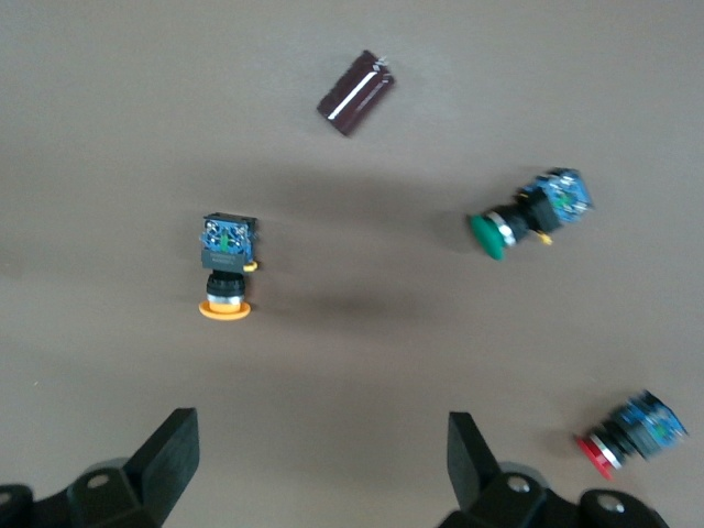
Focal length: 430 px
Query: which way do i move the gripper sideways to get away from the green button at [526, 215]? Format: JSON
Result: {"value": "left"}
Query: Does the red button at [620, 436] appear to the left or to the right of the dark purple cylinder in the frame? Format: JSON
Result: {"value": "right"}
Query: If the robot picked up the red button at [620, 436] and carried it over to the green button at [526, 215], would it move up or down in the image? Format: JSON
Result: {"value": "up"}
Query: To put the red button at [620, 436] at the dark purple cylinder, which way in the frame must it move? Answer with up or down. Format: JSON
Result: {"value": "up"}
